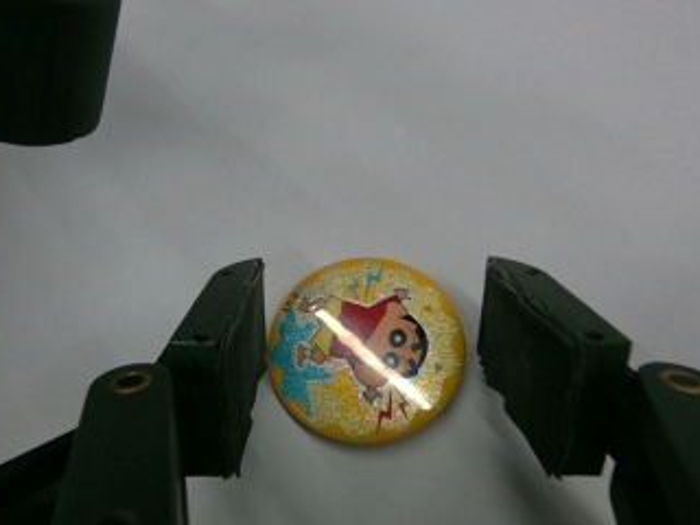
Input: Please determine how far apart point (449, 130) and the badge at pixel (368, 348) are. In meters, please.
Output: around 0.077 meters
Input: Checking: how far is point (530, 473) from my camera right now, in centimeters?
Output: around 9.6 centimeters
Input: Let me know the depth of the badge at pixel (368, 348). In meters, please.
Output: around 0.104 meters
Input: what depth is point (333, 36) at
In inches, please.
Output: around 6.8 inches
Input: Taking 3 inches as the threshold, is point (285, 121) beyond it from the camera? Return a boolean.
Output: true
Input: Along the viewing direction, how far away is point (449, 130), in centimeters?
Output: around 14.5 centimeters
